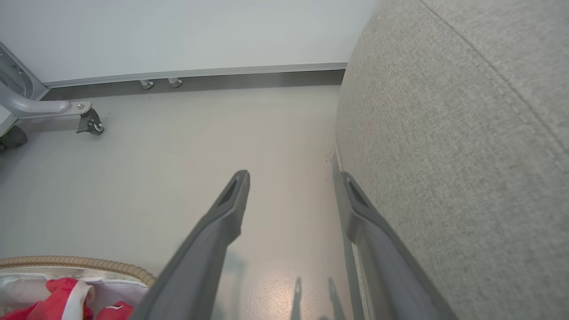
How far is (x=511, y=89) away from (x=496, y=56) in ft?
0.091

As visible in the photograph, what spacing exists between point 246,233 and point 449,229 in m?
0.361

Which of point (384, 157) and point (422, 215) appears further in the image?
point (384, 157)

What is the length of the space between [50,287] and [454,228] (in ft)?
1.403

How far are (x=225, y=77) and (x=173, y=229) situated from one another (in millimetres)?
539

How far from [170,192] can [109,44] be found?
443 millimetres

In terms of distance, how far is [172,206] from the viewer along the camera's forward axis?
18.57 inches

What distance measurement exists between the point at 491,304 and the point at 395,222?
0.075m

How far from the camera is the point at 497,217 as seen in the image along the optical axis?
9.8 cm

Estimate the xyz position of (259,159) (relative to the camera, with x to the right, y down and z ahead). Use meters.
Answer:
(-0.062, -0.040, 0.532)

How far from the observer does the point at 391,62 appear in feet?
0.634

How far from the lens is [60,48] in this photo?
563 millimetres

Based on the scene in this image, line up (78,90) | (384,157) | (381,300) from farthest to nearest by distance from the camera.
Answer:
1. (78,90)
2. (384,157)
3. (381,300)

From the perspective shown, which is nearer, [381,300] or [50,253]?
[381,300]

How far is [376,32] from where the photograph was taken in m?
0.229

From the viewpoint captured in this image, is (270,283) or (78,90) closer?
(270,283)

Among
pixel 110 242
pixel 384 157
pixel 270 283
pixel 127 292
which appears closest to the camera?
pixel 384 157

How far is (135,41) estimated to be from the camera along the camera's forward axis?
0.553 metres

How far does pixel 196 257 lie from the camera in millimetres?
68

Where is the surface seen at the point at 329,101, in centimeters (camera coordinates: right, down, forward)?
(13.0, -21.7, 64.0)

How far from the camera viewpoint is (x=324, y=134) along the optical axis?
22.30 inches

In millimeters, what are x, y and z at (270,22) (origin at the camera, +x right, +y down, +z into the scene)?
(-33, -364, 518)

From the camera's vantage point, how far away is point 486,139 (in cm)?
11.1
